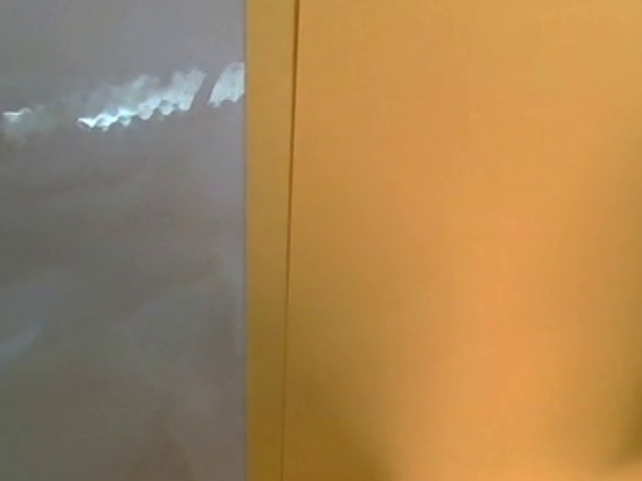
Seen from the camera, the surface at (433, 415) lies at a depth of 3.6 inches.
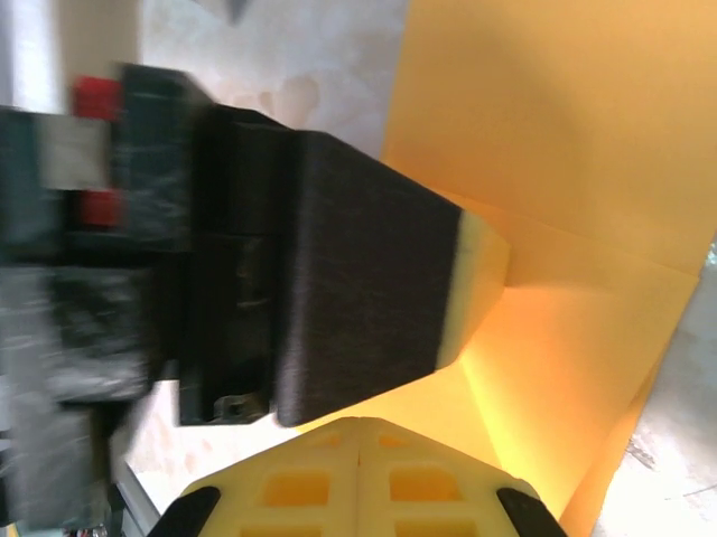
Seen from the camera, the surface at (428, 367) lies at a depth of 3.4 inches.
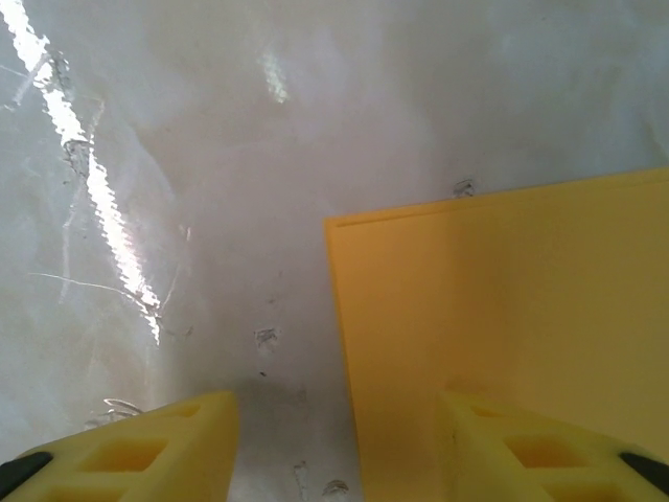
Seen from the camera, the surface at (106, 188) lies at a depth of 3.3 inches.
